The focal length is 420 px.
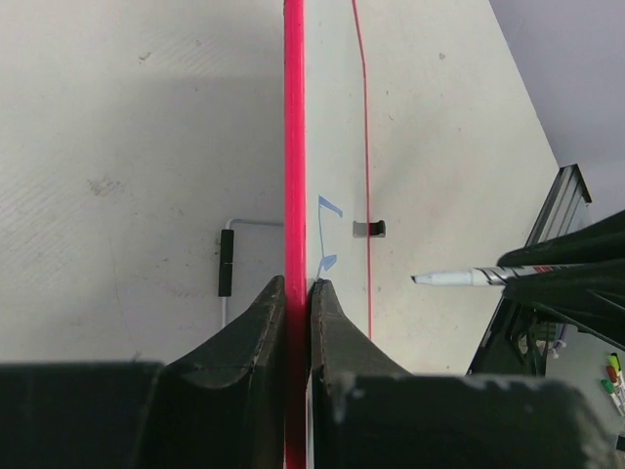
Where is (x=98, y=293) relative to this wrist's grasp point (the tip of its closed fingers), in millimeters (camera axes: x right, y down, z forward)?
(-140, 21, 133)

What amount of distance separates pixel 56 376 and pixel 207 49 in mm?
356

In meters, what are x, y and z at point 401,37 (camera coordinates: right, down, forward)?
(0.106, -0.233, 0.500)

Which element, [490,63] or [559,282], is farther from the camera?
[490,63]

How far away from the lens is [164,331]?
0.307 metres

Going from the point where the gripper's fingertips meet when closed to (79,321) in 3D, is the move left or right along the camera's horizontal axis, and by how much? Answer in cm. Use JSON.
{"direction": "left", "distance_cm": 14.8}

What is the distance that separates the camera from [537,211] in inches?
27.21

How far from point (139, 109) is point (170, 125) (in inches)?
0.95

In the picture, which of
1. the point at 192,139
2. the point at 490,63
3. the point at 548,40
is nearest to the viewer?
the point at 192,139

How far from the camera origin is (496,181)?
2.012 feet

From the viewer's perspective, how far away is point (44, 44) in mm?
273

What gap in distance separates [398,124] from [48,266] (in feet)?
1.232

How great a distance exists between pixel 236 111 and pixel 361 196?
144 millimetres

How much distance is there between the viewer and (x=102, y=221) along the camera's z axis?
0.287 meters

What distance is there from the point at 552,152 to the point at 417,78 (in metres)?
0.376

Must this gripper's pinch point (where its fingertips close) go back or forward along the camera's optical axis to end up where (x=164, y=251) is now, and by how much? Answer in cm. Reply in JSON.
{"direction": "forward", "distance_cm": 16.3}

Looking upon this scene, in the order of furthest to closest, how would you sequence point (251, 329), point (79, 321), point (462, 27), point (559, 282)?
point (462, 27)
point (79, 321)
point (559, 282)
point (251, 329)

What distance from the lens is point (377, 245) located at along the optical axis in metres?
0.451

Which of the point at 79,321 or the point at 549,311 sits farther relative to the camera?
the point at 79,321

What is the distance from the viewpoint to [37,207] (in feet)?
0.868

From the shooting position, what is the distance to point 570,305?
8.35 inches

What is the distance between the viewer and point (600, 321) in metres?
0.220

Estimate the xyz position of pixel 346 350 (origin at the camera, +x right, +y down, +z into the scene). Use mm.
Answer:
(7, 23, 83)

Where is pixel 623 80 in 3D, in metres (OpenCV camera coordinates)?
(0.484, -0.239, 0.649)

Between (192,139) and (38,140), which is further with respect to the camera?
(192,139)

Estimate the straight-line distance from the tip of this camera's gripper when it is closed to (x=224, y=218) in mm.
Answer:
207
